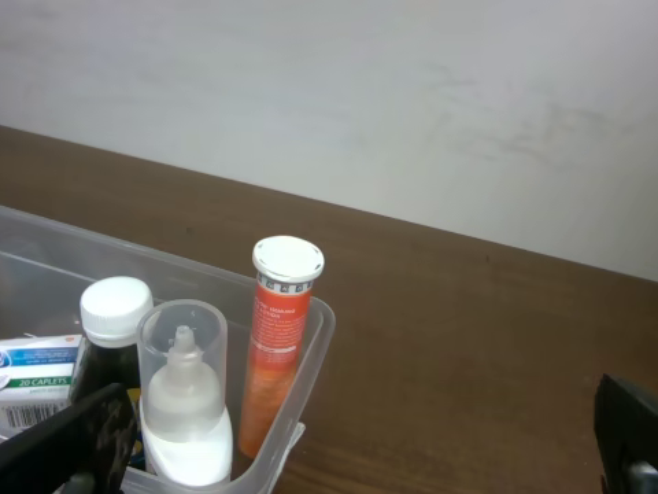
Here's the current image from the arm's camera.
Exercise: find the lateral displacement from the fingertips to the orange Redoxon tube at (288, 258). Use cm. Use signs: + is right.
-2.9

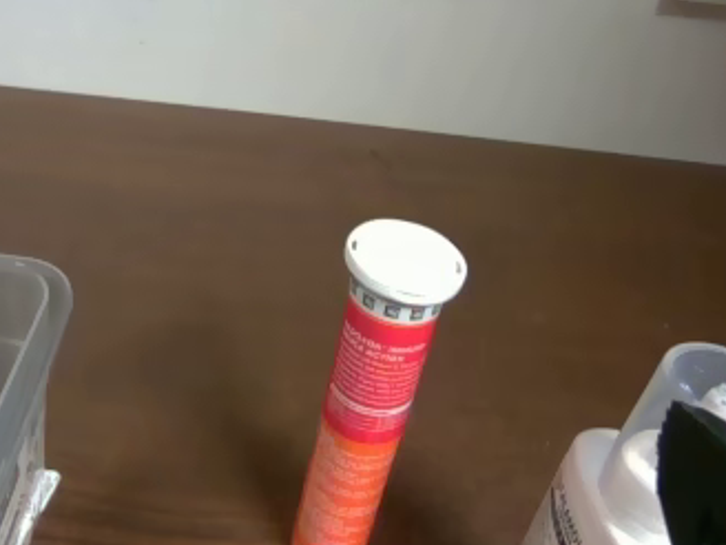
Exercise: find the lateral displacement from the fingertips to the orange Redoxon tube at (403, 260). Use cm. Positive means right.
+4.1

